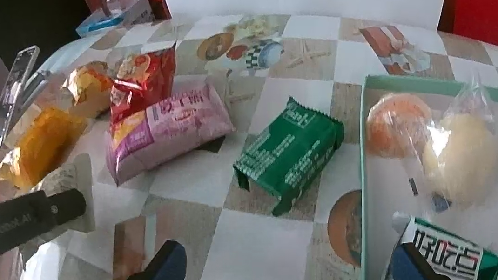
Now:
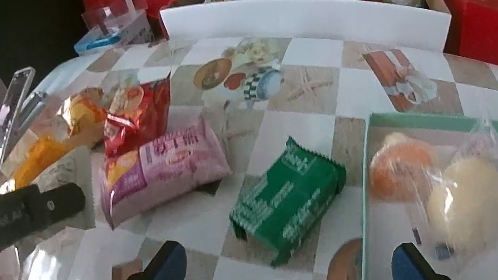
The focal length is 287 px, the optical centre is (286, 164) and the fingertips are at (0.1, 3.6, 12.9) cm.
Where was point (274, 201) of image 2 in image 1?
[276, 151]
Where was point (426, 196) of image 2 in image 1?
[421, 148]
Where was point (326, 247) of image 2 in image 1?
[326, 198]
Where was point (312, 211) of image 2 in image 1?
[312, 160]
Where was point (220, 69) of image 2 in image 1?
[222, 42]
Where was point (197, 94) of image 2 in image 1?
[200, 64]
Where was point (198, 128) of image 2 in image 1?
[203, 90]
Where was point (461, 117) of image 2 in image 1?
[453, 82]
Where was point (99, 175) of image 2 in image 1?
[104, 138]
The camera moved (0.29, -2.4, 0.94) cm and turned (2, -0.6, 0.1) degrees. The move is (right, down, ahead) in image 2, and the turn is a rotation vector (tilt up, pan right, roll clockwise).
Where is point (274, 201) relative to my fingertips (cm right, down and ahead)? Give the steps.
Match in image 1: (276, 151)
Lens distortion: small
With the camera's turn undone = (276, 151) rotated by (-2, 0.6, -0.1) degrees = (279, 161)
Disparity in y = 161 - 201 = -40 px
Pixels from centre = 161 - 164 = -3 px
Depth = (focal length * move down - pixels from centre * move ahead) / disparity = (287 * (-2.4) - (-3) * 0.94) / (-40) = (-688.8 - (-2.82)) / (-40) = -685.98 / (-40) = 17.1 cm
Right of the camera = (x - centre x) * depth / focal length = (274 - 286) * 17.1 / 287 = -0.7 cm
Down from the camera = (y - centre y) * depth / focal length = (201 - 164) * 17.1 / 287 = 2.2 cm
From the fingertips = (right, down, depth) - fingertips = (-0.7, 2.2, 17.1) - (0.1, 3.6, 12.9) = (-0.8, -1.4, 4.2) cm
Is that point where the fingertips would close? no
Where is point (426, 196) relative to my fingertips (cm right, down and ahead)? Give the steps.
Match in image 1: (421, 148)
Lens distortion: too large to triangulate
Estimated depth: about 15.6 cm
Right of the camera: about 8.3 cm
Down from the camera: about 1.9 cm
From the fingertips = (right, down, depth) - fingertips = (8.3, 1.9, 15.6) - (0.1, 3.6, 12.9) = (8.2, -1.7, 2.7) cm
Is that point where the fingertips would close? no
